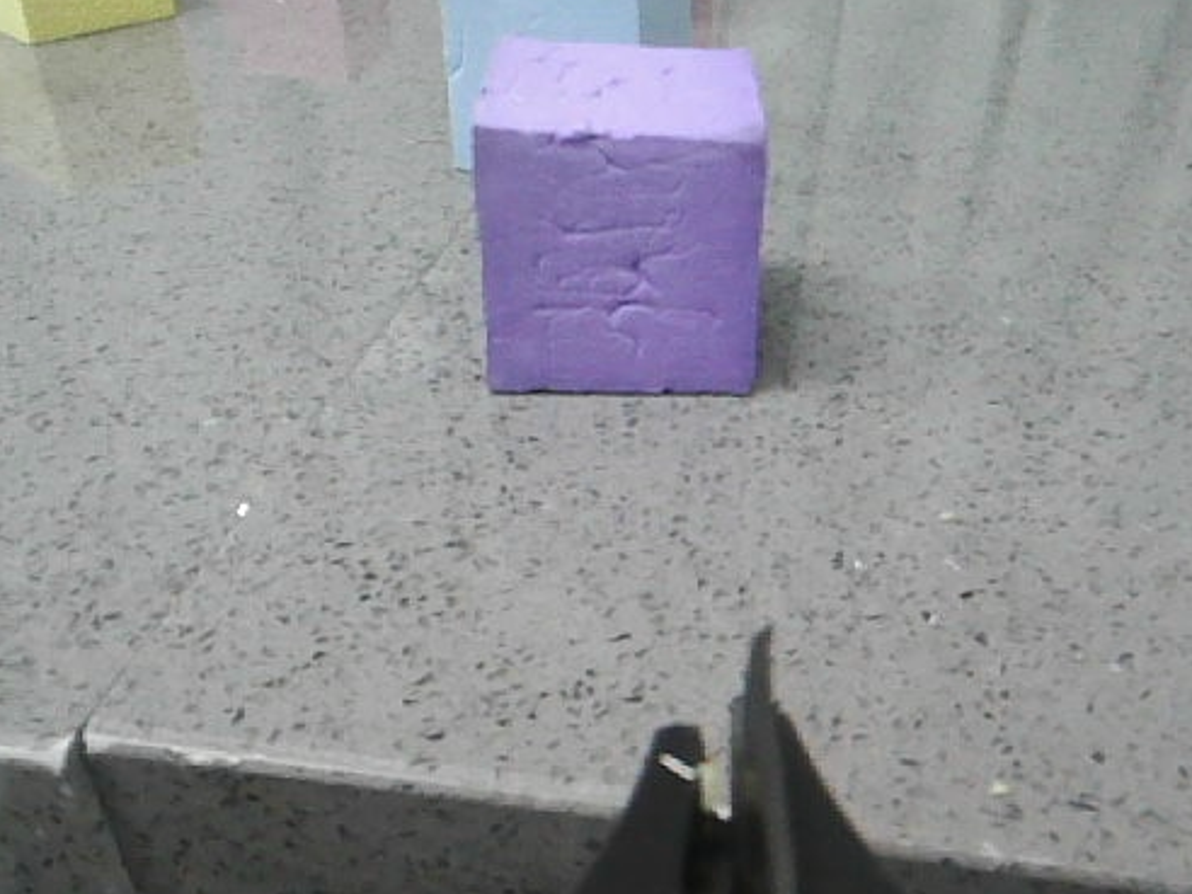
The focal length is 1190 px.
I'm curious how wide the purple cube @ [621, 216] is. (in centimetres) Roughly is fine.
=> 6cm
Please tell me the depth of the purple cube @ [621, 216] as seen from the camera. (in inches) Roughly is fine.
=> 9in
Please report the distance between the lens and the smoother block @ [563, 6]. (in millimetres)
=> 333mm
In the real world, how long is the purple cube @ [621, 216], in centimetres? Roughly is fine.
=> 8cm
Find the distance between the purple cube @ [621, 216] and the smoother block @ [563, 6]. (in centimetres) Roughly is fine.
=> 12cm
